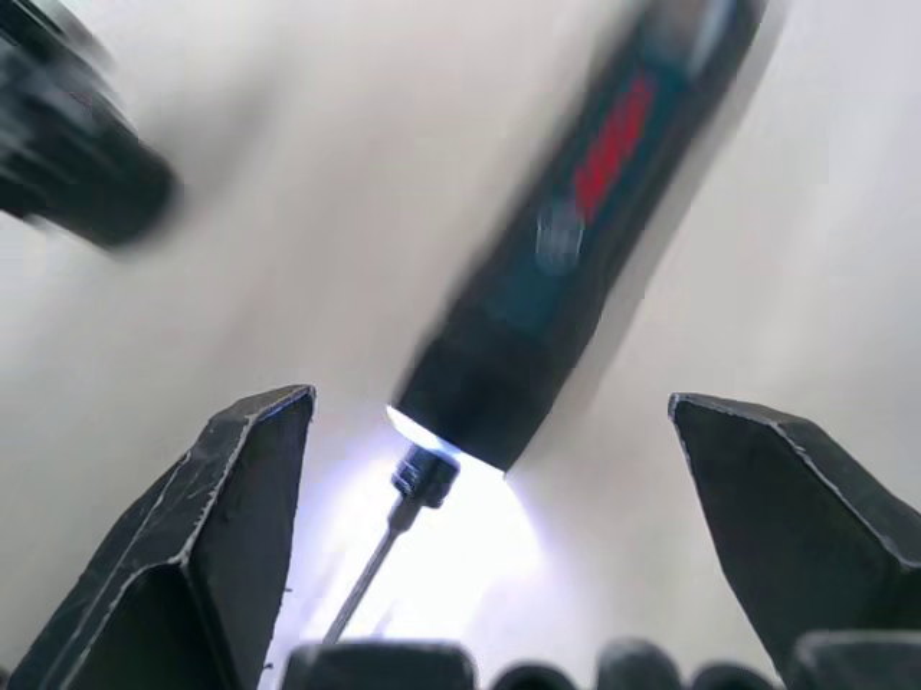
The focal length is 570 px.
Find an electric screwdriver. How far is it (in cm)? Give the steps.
Location: (487, 377)
Edges: (469, 276), (583, 349)
Size in the image = √((583 − 469)² + (349 − 276)²) = 135 px
Real size ≈ 3.3 cm
Distance from the camera = focal length × real size ÷ size in the image = 570 × 3.3 ÷ 135 = 13.9 cm
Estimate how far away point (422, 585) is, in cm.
14.8
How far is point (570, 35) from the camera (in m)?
0.18
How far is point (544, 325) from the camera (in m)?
0.13
